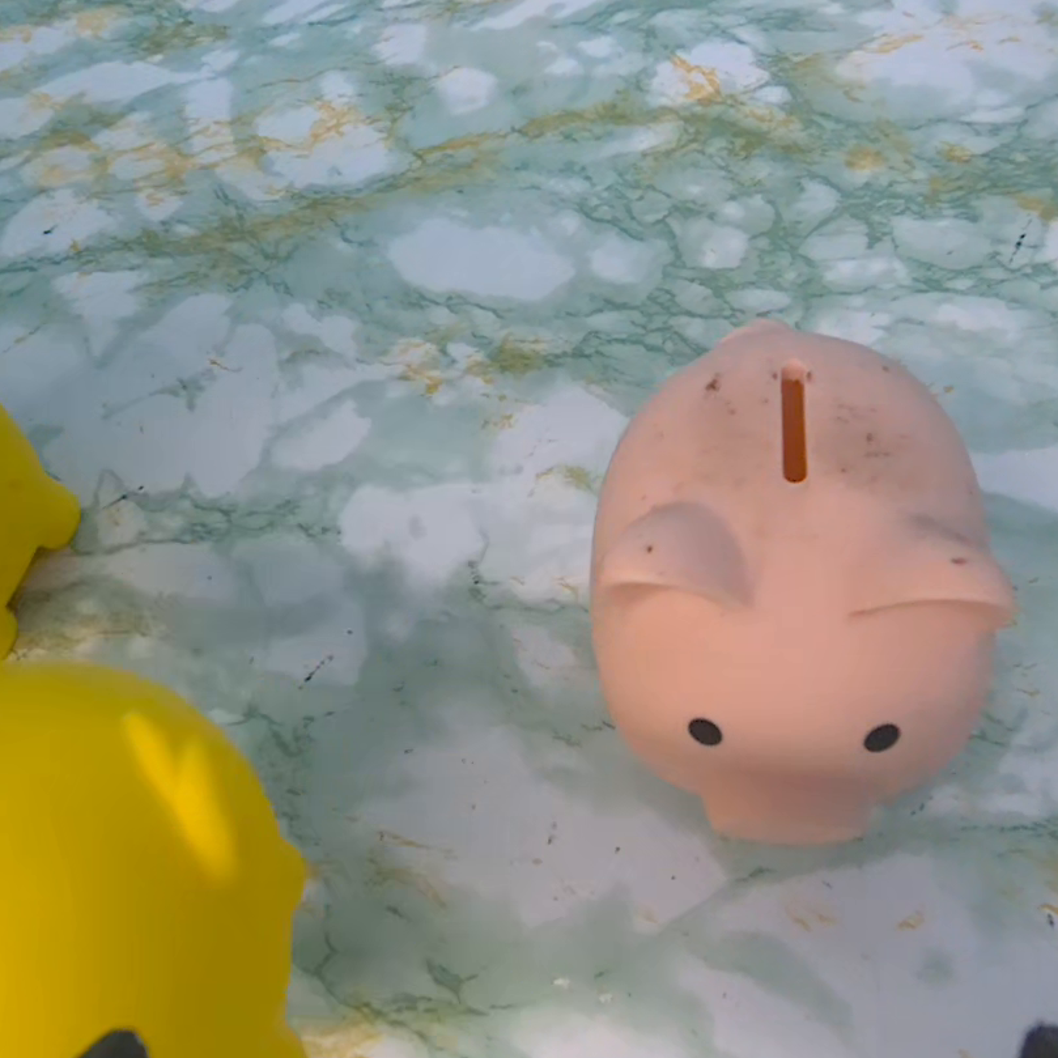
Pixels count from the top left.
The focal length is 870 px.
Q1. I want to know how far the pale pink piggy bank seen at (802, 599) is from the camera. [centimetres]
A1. 17.6 centimetres.

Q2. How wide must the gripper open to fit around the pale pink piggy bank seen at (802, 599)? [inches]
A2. roughly 3.8 inches

